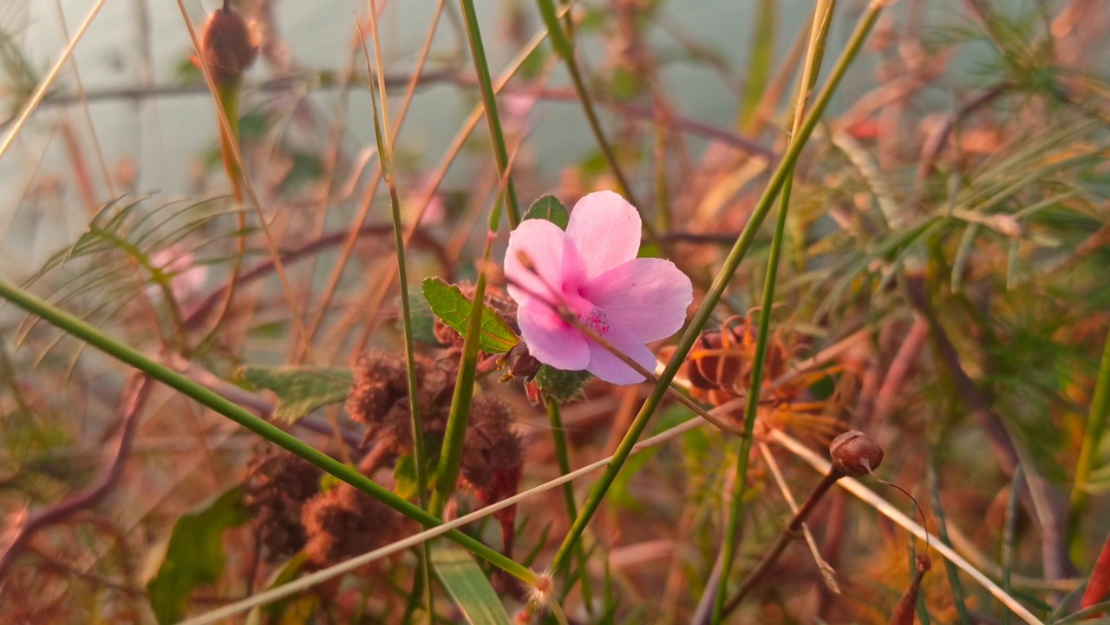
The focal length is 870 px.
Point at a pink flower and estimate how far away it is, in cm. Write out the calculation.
Pixel: (594, 289)
Endpoints: (527, 220), (654, 369)
Span in pixels = sqrt((654 - 527)**2 + (369 - 220)**2) = 196 px
True span ~ 2.7 cm
Distance = focal length * true span / span in pixels = 870 * 2.7 / 196 = 12.0 cm
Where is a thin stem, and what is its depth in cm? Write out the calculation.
Pixel: (569, 493)
Endpoints: (548, 399), (589, 608)
Span in pixels = sqrt((589 - 548)**2 + (608 - 399)**2) = 213 px
True span ~ 3.5 cm
Distance = focal length * true span / span in pixels = 870 * 3.5 / 213 = 14.3 cm
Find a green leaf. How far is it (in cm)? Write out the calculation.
Pixel: (194, 555)
Endpoints: (155, 616), (240, 485)
Span in pixels = sqrt((240 - 155)**2 + (616 - 485)**2) = 156 px
True span ~ 2.9 cm
Distance = focal length * true span / span in pixels = 870 * 2.9 / 156 = 16.2 cm
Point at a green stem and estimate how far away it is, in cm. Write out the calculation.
Pixel: (405, 293)
Endpoints: (369, 0), (432, 618)
Span in pixels = sqrt((432 - 369)**2 + (618 - 0)**2) = 621 px
True span ~ 8.6 cm
Distance = focal length * true span / span in pixels = 870 * 8.6 / 621 = 12.0 cm
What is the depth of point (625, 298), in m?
0.12
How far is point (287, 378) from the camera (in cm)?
14.6
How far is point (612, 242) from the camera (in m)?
0.12
